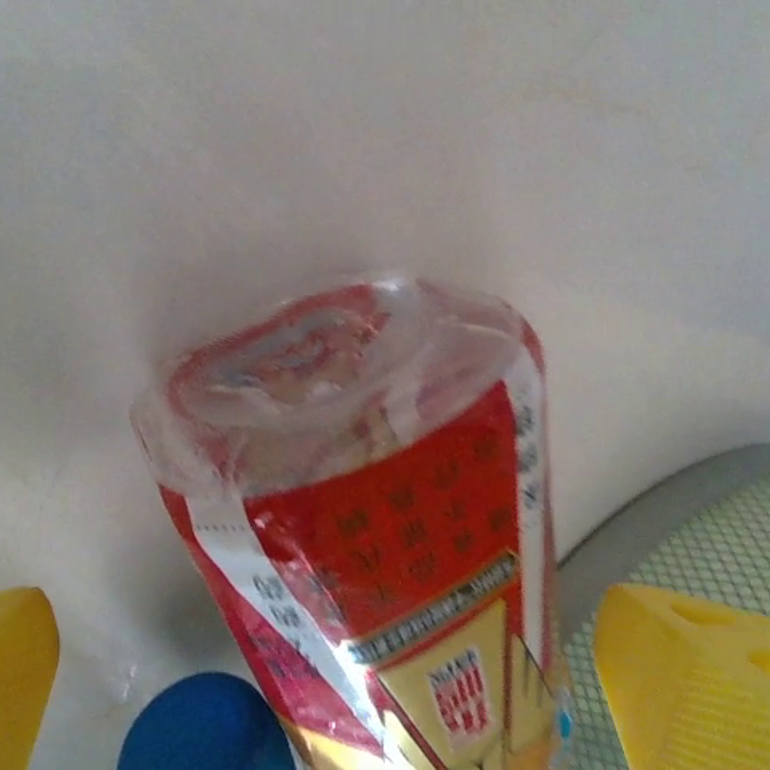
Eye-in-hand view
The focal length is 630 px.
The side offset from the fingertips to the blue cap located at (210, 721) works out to 0.8 inches to the left.
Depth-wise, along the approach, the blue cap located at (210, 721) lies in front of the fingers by 0.3 inches.
